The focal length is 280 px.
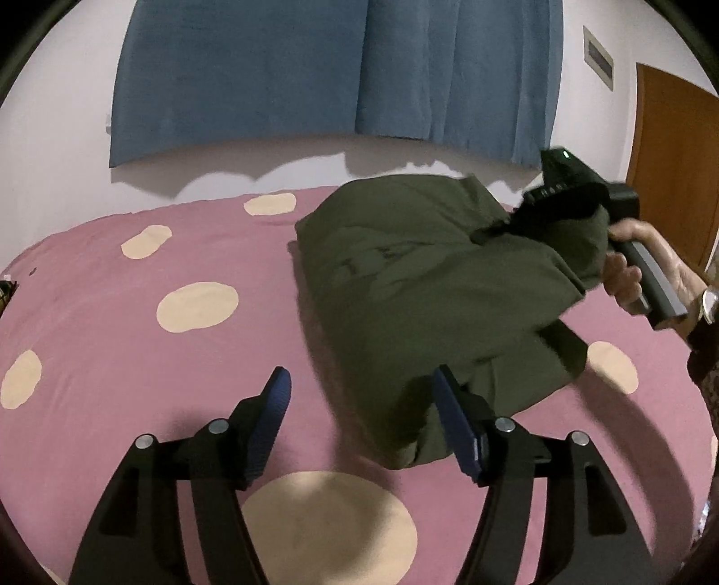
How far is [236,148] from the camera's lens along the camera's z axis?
0.615 m

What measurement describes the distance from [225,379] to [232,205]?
0.426 m

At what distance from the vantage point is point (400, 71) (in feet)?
1.739

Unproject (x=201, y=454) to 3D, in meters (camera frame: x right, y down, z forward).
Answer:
(-0.044, 0.042, 0.058)

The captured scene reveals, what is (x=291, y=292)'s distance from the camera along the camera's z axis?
0.996 feet

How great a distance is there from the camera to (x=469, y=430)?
73 millimetres

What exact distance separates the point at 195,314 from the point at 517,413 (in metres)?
0.327

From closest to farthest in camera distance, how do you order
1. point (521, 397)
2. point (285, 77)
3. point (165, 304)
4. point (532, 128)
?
point (521, 397)
point (165, 304)
point (285, 77)
point (532, 128)

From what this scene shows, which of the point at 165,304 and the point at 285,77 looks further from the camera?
the point at 285,77

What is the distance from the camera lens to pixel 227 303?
275mm

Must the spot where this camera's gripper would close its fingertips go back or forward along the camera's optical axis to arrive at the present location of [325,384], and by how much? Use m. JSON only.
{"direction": "forward", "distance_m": 0.079}

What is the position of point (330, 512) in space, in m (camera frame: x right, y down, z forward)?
(-0.018, 0.126, 0.130)

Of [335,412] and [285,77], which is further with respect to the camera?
[285,77]

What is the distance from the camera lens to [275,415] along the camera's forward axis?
0.304ft

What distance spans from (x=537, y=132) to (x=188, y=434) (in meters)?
1.224

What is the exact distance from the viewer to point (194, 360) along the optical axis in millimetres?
209

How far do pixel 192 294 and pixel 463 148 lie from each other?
85.5cm

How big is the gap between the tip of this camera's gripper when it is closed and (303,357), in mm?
112

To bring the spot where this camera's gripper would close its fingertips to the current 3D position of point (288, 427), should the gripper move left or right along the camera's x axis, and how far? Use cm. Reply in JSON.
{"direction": "left", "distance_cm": 5.1}

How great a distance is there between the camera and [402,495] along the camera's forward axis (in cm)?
14.3

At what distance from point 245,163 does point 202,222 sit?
1.074ft

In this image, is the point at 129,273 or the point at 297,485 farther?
the point at 129,273

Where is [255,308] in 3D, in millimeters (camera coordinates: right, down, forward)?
(-110, 7, 273)

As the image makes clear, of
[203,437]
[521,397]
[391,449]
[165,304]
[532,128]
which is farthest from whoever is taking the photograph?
[532,128]

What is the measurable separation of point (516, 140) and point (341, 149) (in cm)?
58.6

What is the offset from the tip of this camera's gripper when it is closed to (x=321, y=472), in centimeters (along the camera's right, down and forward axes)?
(-2.5, 7.5, 2.1)

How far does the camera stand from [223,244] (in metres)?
0.379
